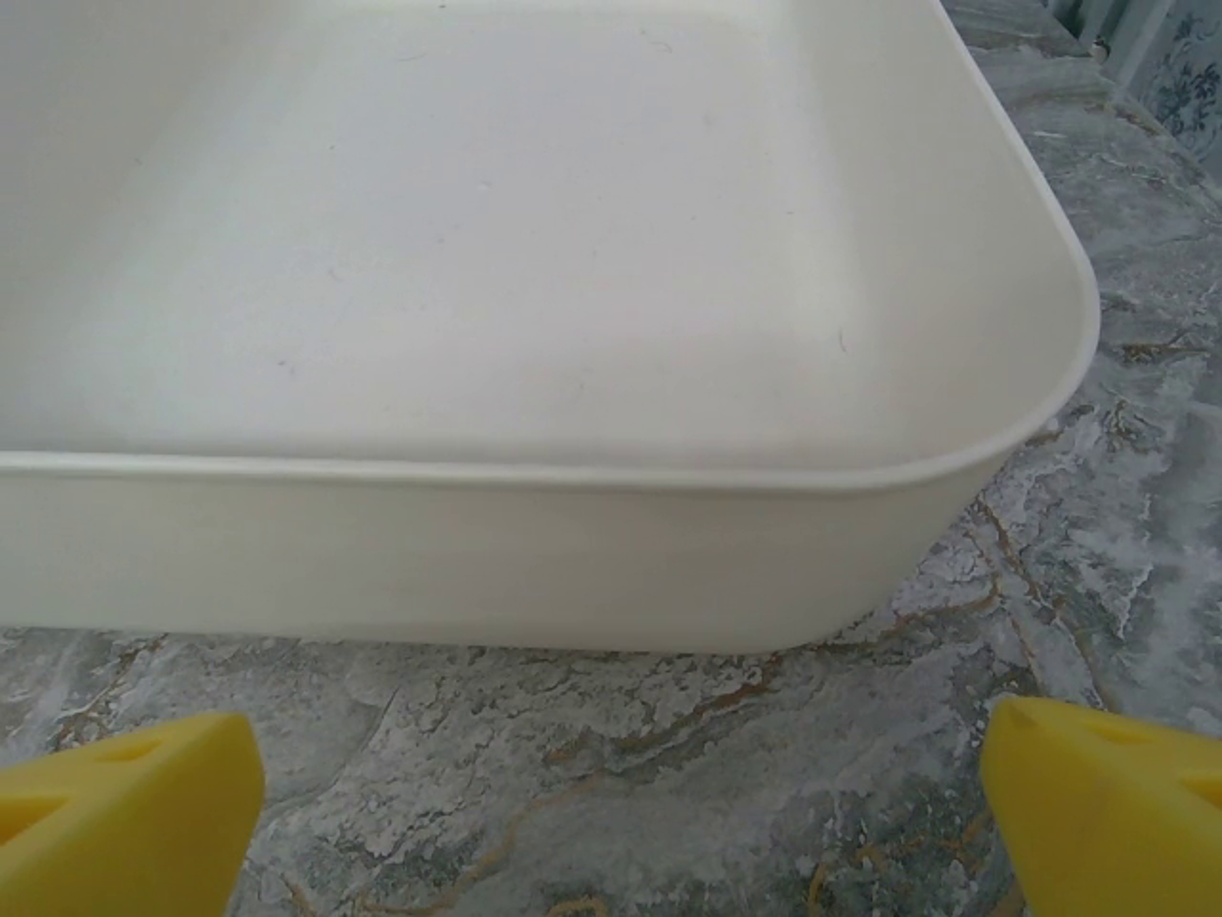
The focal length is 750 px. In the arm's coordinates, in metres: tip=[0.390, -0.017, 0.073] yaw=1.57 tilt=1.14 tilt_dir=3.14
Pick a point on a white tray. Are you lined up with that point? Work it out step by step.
White tray: at (562, 323)
Where the gripper would land, going straight down: (623, 851)
Gap right in the image ~ -0.015 m
Gap up in the image ~ 0.140 m
Image right, in the arm's axes = (cos(yaw), sin(yaw)) = (cos(1.57), sin(1.57)) = (0.001, 1.000)
Image up, in the arm's axes = (-sin(yaw), cos(yaw)) = (-1.000, 0.001)
Move = gap right * image right + gap up * image up = -0.015 * (0.001, 1.000) + 0.140 * (-1.000, 0.001) = (-0.140, -0.015) m
Target = tip + move = (0.390, -0.017) + (-0.140, -0.015) = (0.250, -0.032) m
Length of the move = sqrt((-0.140)**2 + (-0.015)**2) = 0.141 m
Lined up (within 0.02 m)? 0.141 >= 0.02, so no
